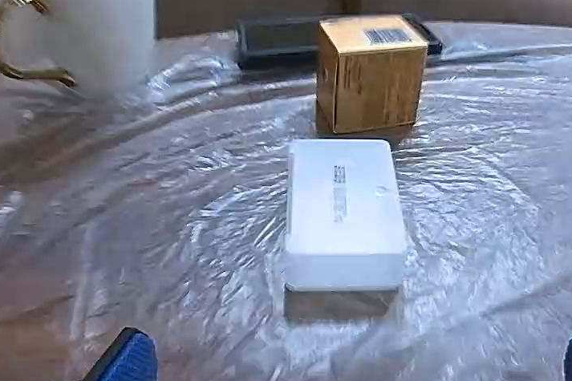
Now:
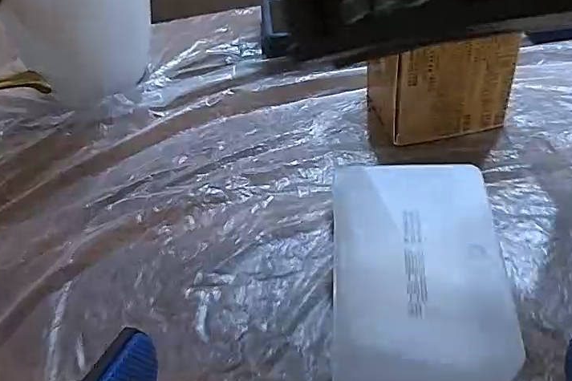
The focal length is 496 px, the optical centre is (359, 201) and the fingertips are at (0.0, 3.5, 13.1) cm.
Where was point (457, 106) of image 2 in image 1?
[380, 106]
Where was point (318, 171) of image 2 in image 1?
[279, 147]
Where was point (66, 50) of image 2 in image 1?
[90, 56]
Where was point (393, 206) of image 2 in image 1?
[327, 162]
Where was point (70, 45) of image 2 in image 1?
[95, 52]
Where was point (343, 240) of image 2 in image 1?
[293, 183]
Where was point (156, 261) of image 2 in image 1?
[160, 204]
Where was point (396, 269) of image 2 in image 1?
[327, 199]
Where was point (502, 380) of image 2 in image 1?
[398, 275]
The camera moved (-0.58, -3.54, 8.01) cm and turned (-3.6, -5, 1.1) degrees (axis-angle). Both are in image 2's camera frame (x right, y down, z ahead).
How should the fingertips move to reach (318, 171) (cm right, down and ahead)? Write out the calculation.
In image 1: (279, 147)
Lens distortion: small
With the camera's turn undone = (279, 147) rotated by (3.6, 5, -1.1) degrees = (321, 117)
Disparity in y = 117 - 171 = -54 px
Pixels from centre = 117 - 201 = -84 px
Depth = (focal length * move down - pixels from centre * move ahead) / disparity = (496 * (-3.54) - (-84) * 8.01) / (-54) = (-1755.84 - (-672.84)) / (-54) = -1083 / (-54) = 20.1 cm
Right of the camera = (x - centre x) * depth / focal length = (318 - 359) * 20.1 / 496 = -1.7 cm
Down from the camera = (y - centre y) * depth / focal length = (171 - 201) * 20.1 / 496 = -1.2 cm
Offset = (right, down, depth) - fingertips = (-1.7, -1.2, 20.1) - (0.0, 3.5, 13.1) = (-1.7, -4.7, 7.0) cm
Is that point where the fingertips would close? no
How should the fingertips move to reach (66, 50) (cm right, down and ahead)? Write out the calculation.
In image 1: (90, 56)
Lens distortion: significant, but it mostly cancels in the depth
With the camera's turn undone = (90, 56) rotated by (3.6, 5, -1.1) degrees = (136, 33)
Disparity in x = 136 - 66 = 70 px
Pixels from centre = 136 - 359 = -223 px
Depth = (focal length * move right - pixels from centre * move ahead) / disparity = (496 * (-0.58) - (-223) * 8.01) / 70 = (-287.68 - (-1786.23)) / 70 = 1498.55 / 70 = 21.4 cm
Right of the camera ~ -15.1 cm
Down from the camera ~ -7.7 cm
Offset = (right, down, depth) - fingertips = (-15.1, -7.7, 21.4) - (0.0, 3.5, 13.1) = (-15.1, -11.2, 8.3) cm
Is that point where the fingertips would close? no
